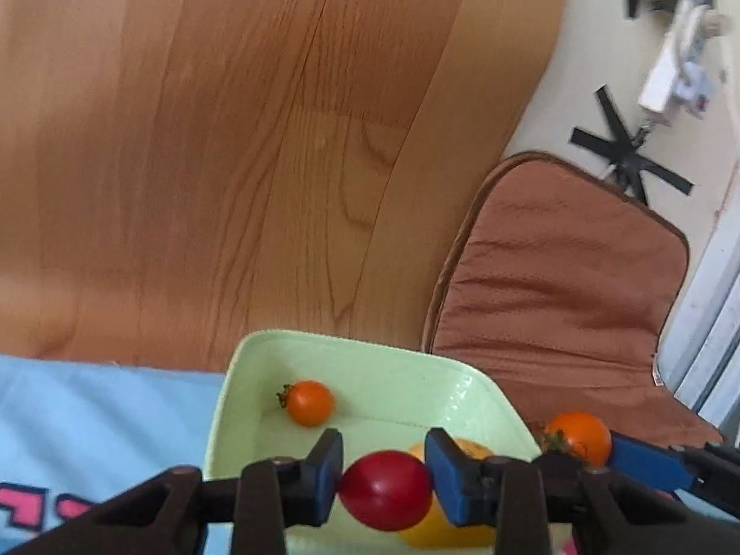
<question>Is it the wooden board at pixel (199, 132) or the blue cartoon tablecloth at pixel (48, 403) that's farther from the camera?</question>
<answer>the wooden board</answer>
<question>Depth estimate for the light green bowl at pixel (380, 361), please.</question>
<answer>31.5 cm</answer>
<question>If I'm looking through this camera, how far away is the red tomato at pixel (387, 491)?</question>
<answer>13.1 cm</answer>
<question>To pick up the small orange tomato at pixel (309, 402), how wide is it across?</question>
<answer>3.6 cm</answer>
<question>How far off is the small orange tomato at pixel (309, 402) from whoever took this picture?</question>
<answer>28.2 cm</answer>
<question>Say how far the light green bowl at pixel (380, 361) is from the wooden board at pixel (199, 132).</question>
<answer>20.6 cm</answer>
